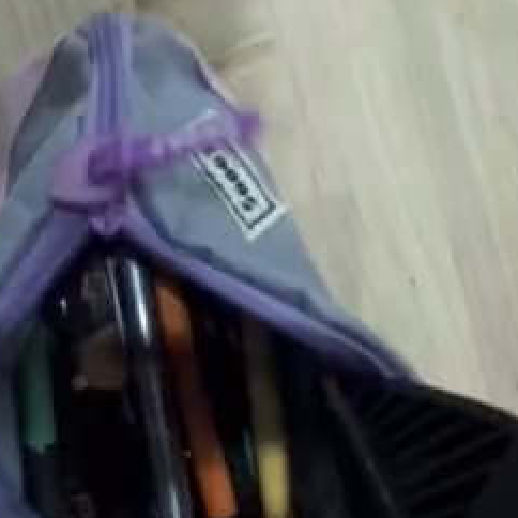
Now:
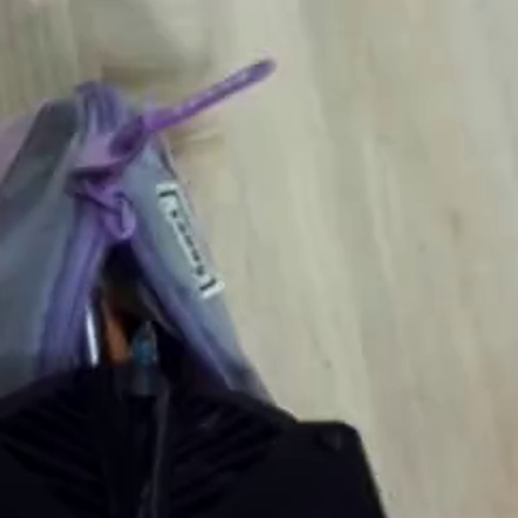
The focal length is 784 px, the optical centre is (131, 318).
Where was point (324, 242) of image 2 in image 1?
[399, 145]
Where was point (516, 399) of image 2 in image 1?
out of view
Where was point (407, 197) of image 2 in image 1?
[497, 81]
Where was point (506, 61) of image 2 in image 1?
out of view
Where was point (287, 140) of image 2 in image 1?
[348, 34]
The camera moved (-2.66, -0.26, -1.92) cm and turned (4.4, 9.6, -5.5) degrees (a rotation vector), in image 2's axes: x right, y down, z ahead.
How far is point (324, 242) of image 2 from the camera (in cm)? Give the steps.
Match in image 1: (399, 145)
Lens distortion: small
Corrected for the turn = (399, 145) rotated by (-4.4, -9.6, 5.5) degrees = (268, 232)
Parallax in x = 268 - 324 = -56 px
Pixels from centre = 268 - 131 = 137 px
Depth = (focal length * move right - pixels from centre * move ahead) / parallax = (784 * (-2.66) - 137 * (-1.92)) / (-56) = (-2085.44 - (-263.04)) / (-56) = -1822.4 / (-56) = 32.5 cm
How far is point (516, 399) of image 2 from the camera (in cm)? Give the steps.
Match in image 1: out of view, so can't triangulate
Estimated depth ≈ 34.4 cm
